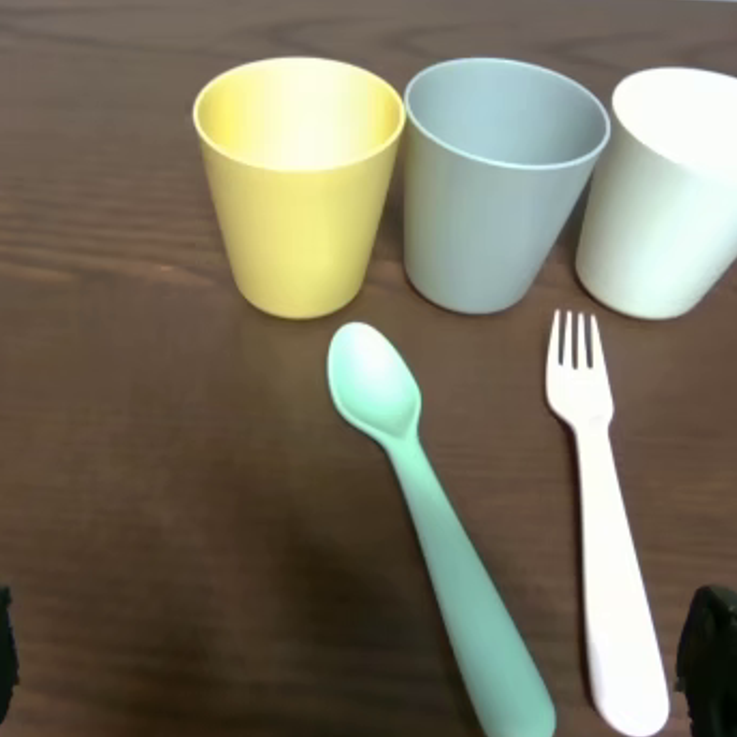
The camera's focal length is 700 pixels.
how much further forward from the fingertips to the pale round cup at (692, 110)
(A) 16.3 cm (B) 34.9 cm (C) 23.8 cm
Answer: (C)
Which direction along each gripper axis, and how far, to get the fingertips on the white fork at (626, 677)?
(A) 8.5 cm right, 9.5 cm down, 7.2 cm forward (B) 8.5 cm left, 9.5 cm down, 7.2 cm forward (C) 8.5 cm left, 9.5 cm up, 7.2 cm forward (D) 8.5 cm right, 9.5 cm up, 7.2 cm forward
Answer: (A)
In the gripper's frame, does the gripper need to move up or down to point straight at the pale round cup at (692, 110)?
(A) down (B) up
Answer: (B)
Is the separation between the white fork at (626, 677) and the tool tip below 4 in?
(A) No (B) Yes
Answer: (A)
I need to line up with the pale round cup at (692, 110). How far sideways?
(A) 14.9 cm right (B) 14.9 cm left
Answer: (A)
